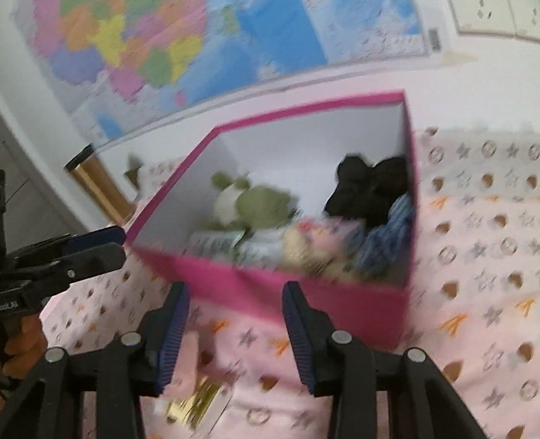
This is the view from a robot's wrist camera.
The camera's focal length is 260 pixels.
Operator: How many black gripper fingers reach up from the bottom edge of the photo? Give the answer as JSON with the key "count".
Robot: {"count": 2}
Operator: When you look at this photo, can you tell me which of the two, the brown post at (104, 185) or the spot at (299, 244), is positioned farther away from the camera that took it? Reply in plain English.
Robot: The brown post is further away.
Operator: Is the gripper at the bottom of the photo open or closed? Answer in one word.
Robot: Open
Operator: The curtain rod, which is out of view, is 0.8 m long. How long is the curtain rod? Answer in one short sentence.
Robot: The curtain rod is 0.8 m long.
Operator: How far is the spot at (330, 228) from the spot at (369, 189)? Report lengths in mm. Reply in plain English.
Robot: Straight line: 69mm.
Operator: Calculate the distance from the spot at (404, 77) to the spot at (299, 244). Report lengths in mm. Reply in plain English.
Robot: roughly 245mm
Operator: Depth of the spot at (330, 228) minus depth of the blue checked scrunchie at (387, 235)? Report lengths in mm. Reply in plain English.
Robot: Depth difference is 56mm.
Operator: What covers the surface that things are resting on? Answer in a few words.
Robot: A pale patterned blanket
